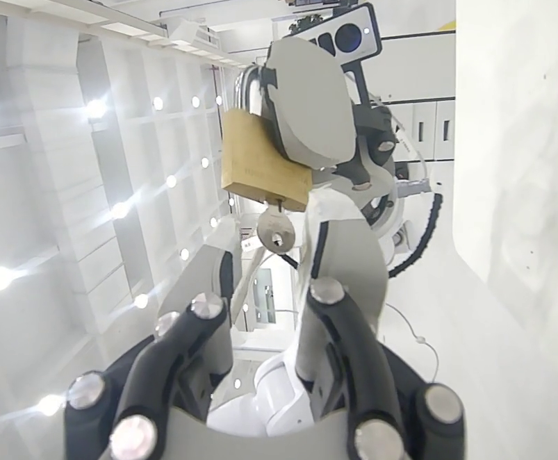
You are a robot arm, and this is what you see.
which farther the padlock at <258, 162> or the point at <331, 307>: the padlock at <258, 162>
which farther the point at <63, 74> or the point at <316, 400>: the point at <63, 74>
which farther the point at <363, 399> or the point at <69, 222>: the point at <69, 222>
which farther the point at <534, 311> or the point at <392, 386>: the point at <534, 311>
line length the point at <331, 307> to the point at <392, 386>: 2.2 centimetres
